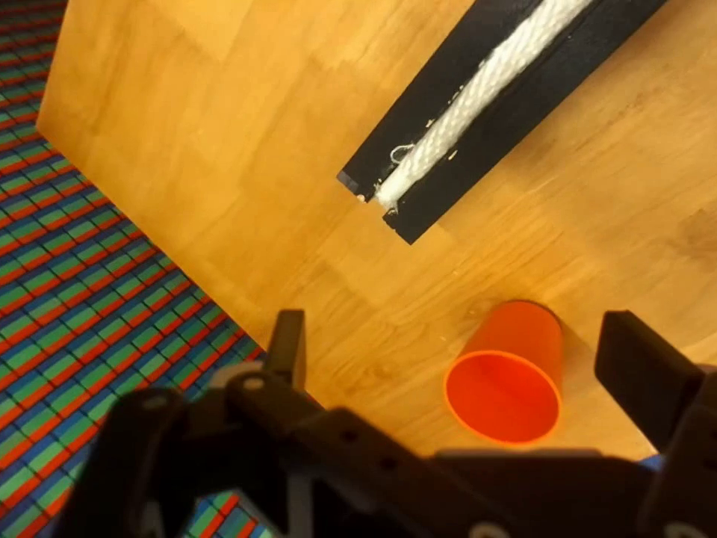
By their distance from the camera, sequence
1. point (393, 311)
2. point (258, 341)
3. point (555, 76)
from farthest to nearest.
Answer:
point (258, 341) > point (393, 311) > point (555, 76)

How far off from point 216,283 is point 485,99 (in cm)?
35.2

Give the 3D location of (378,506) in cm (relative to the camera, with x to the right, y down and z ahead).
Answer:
(0.3, 3.4, 7.7)

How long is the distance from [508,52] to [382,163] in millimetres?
99

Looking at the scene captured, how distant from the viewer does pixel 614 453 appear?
45.3cm

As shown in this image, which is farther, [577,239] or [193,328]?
[193,328]

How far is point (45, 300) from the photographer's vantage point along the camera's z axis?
0.777 metres

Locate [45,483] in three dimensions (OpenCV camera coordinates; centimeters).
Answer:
(-37.4, 25.6, 65.0)

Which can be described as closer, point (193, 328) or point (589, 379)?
point (589, 379)

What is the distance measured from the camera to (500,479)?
91 mm

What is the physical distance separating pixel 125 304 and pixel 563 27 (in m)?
0.755

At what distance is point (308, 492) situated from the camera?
0.095 m

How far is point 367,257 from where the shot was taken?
46.4cm

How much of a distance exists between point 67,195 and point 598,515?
38.48 inches

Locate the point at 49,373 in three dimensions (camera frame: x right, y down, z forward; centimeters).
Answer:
(-41.0, 14.0, 72.3)

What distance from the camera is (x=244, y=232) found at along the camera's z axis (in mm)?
511

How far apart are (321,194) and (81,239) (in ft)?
1.904

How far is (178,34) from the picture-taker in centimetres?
43.7

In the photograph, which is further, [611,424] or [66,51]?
[66,51]

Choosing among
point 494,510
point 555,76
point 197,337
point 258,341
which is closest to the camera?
point 494,510

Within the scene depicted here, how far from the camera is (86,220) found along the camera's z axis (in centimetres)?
88.9

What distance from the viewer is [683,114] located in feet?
1.044

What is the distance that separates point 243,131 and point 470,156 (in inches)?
8.46
